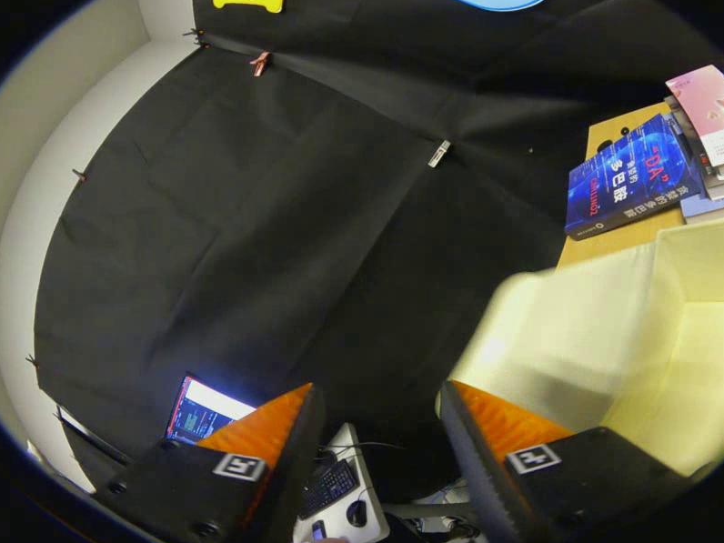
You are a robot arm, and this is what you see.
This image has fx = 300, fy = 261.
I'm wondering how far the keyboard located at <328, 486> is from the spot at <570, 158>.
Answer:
133.0cm.
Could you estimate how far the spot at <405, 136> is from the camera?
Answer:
87.2cm.
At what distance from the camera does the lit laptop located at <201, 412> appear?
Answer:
62.3cm.
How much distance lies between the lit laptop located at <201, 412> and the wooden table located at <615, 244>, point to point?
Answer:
100.0cm.
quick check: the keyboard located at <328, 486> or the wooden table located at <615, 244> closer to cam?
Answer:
The wooden table.
